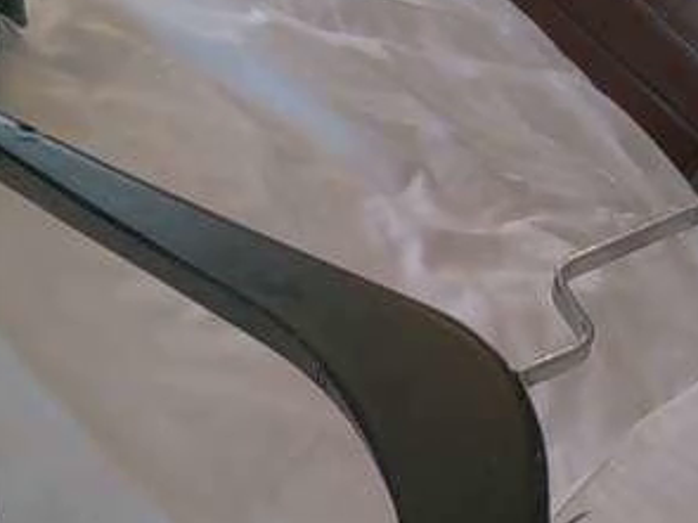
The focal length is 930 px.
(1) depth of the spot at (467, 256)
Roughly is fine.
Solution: It's 76 cm away.
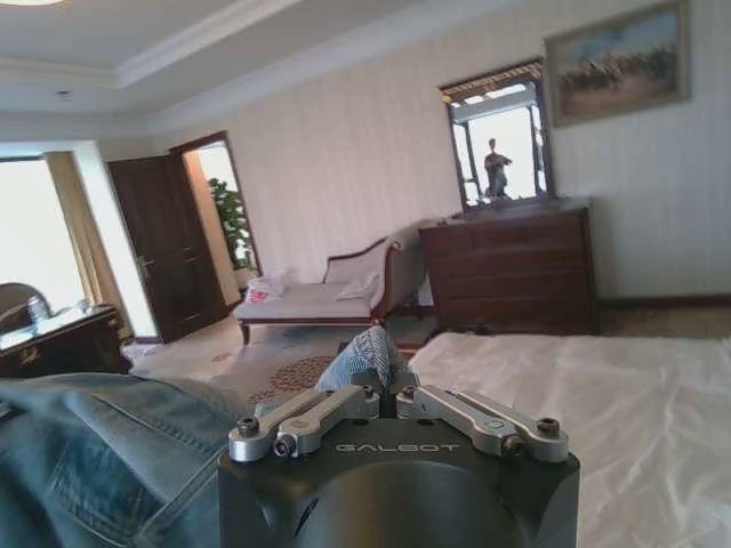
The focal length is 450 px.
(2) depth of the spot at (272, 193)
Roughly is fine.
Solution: It's 450 cm away.
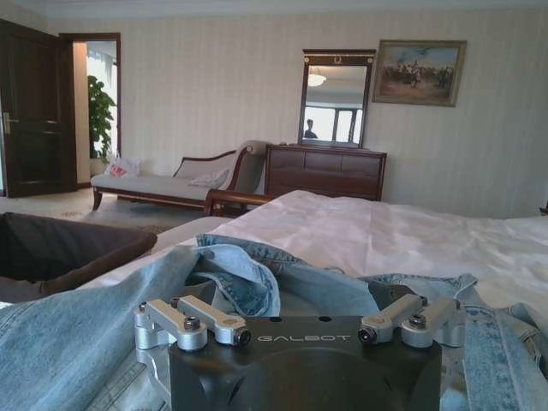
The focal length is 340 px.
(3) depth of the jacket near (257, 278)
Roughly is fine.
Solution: It's 51 cm away.
